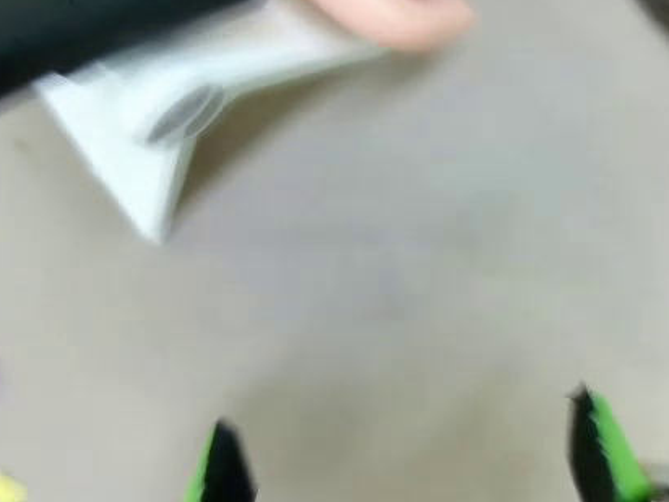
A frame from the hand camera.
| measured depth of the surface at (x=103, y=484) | 23.4 cm |
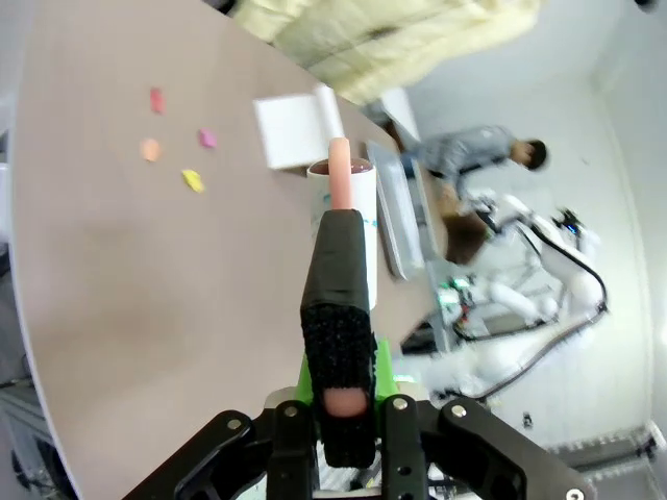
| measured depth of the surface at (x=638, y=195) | 304.2 cm |
